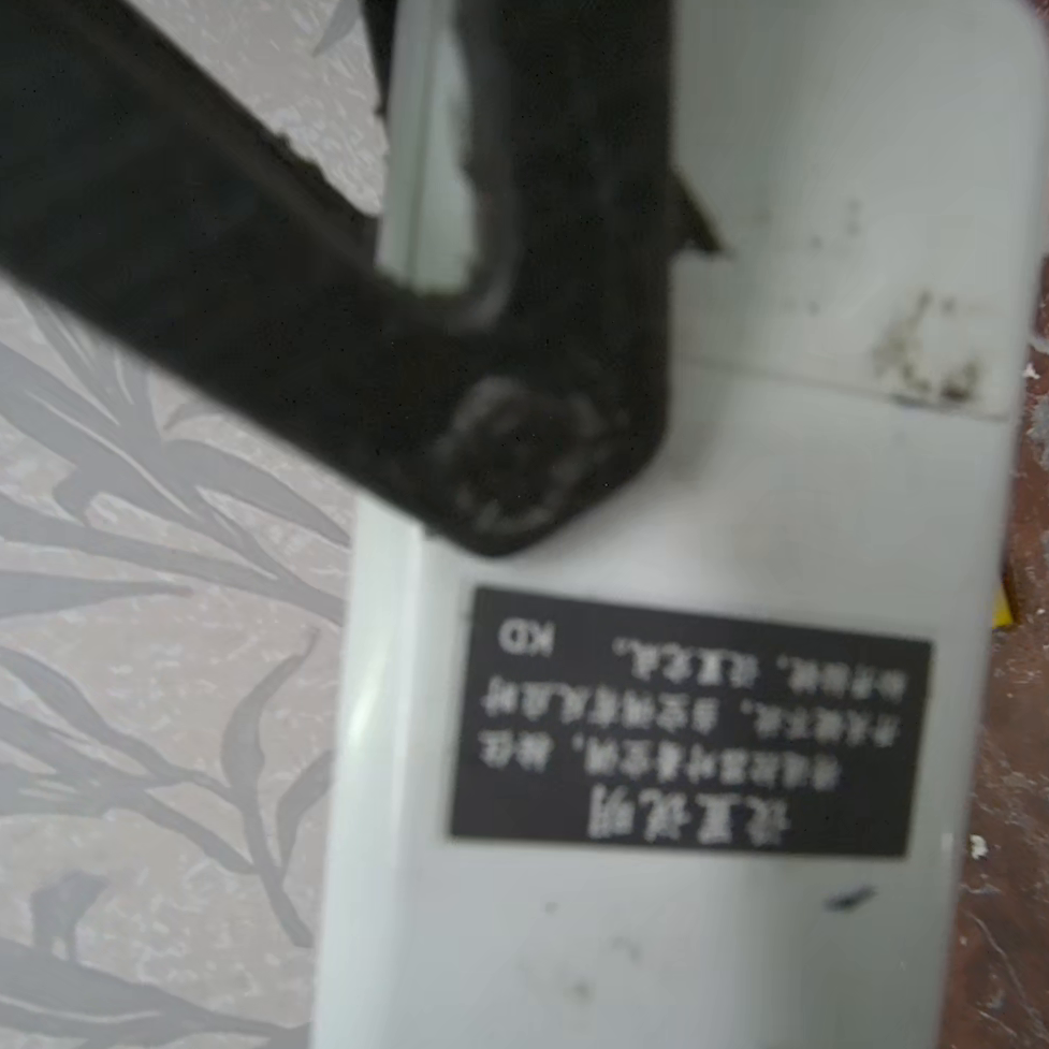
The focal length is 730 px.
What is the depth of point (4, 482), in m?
0.474
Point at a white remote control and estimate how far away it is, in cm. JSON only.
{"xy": [671, 955], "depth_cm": 5.5}
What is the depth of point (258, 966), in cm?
50.7
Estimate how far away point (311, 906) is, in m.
0.527
